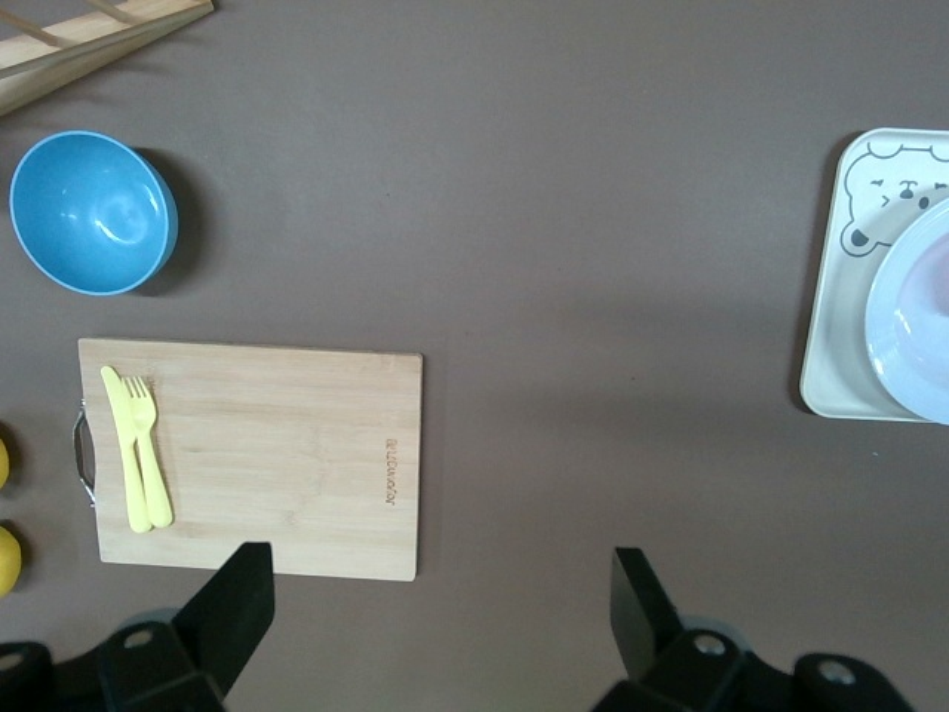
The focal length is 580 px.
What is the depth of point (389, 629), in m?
0.620
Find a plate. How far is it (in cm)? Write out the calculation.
Pixel: (908, 303)
Edges: (906, 230), (906, 407)
Apparent size = 407 - 230 = 177 px
True size ≈ 17.2 cm
Distance = focal length × true size / apparent size = 580 × 17.2 / 177 = 56.4 cm
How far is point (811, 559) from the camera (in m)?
0.598
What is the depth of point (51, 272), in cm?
49.3
